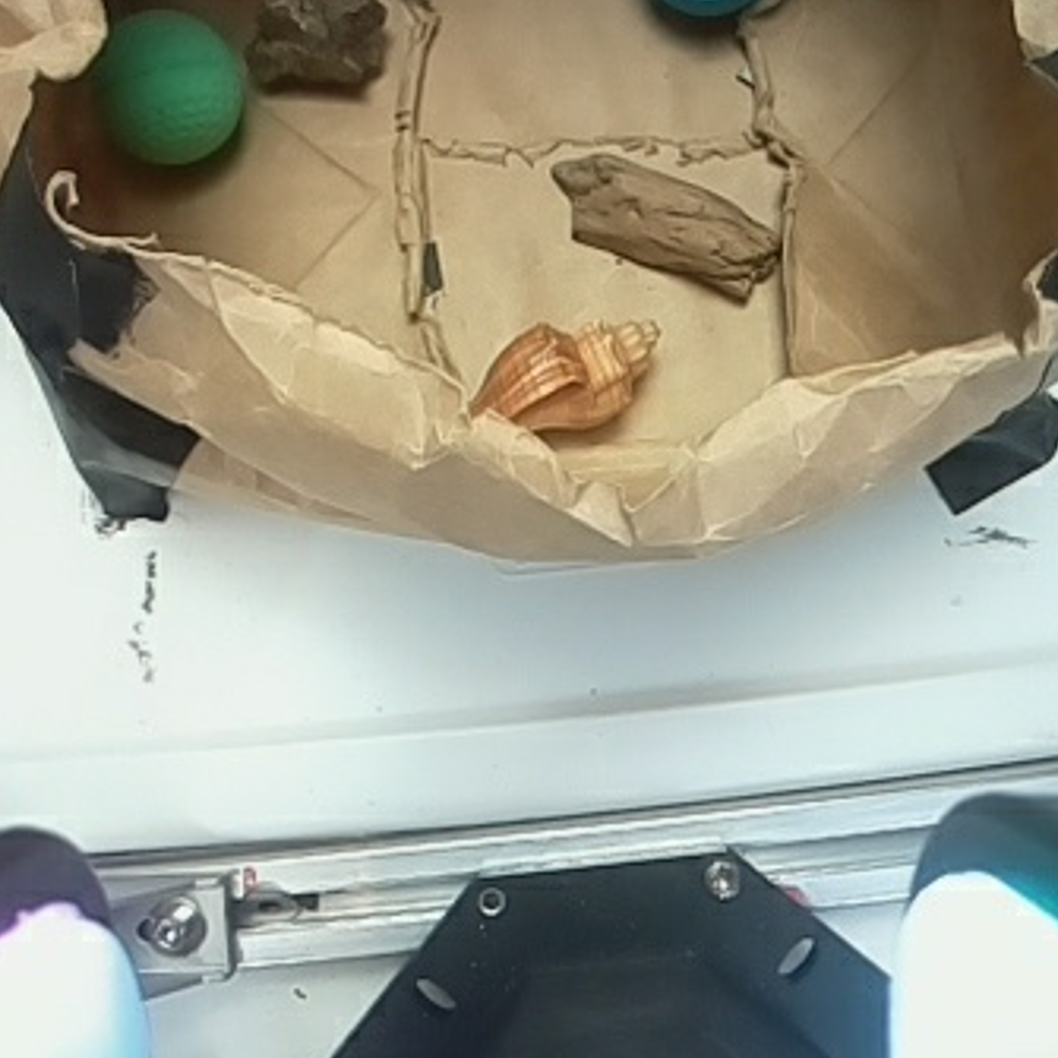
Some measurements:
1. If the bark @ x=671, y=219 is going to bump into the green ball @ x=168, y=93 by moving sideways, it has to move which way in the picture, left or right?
Left
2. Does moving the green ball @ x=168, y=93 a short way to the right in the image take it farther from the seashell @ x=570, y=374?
No
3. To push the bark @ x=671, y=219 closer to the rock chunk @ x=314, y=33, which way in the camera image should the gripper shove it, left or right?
Left
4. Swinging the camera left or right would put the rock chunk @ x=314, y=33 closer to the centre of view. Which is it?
Left
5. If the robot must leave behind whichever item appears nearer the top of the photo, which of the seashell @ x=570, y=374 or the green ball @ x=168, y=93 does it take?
The seashell
